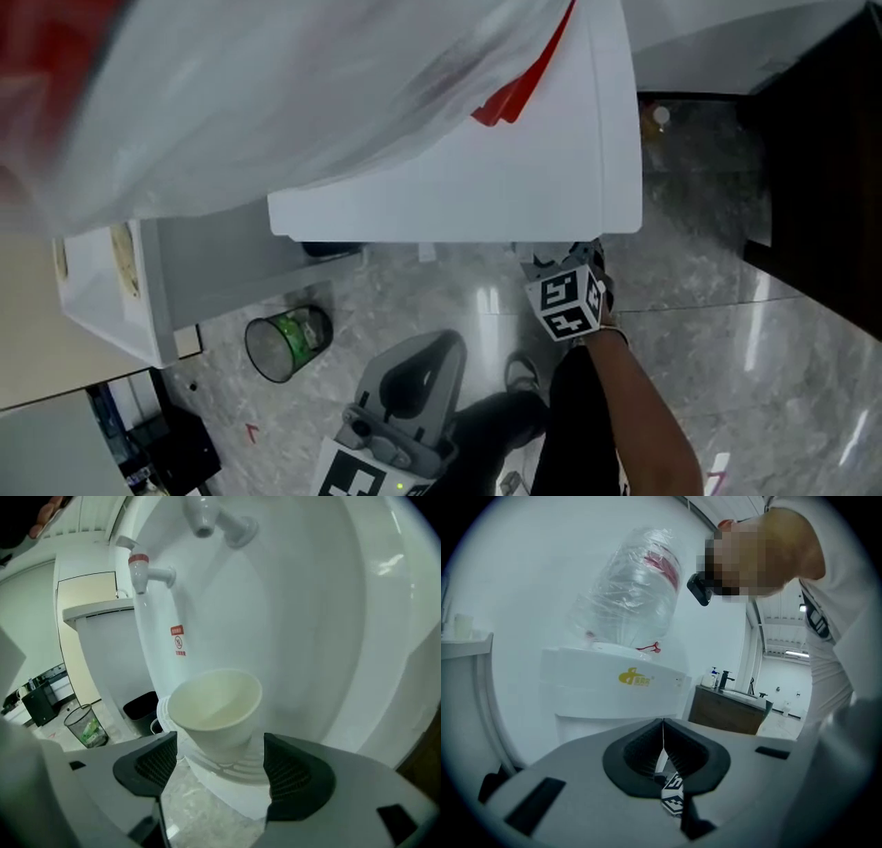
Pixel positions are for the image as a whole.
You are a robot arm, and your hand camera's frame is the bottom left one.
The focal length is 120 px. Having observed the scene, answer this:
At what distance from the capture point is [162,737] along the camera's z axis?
0.236 ft

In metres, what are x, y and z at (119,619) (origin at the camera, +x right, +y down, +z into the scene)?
(-0.568, -0.301, 0.501)

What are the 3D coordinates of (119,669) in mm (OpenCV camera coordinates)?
(-594, -20, 560)

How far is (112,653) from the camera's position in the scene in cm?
51.1

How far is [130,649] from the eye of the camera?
1.940 feet

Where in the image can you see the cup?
(216, 708)

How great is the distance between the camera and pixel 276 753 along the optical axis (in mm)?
62

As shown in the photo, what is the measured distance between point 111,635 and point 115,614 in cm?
12.0

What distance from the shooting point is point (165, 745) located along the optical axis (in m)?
0.067

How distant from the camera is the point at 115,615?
0.475 metres

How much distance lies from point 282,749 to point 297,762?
14 mm

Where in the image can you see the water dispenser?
(314, 633)

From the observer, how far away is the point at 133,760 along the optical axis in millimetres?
40

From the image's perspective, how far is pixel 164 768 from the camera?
0.061 m
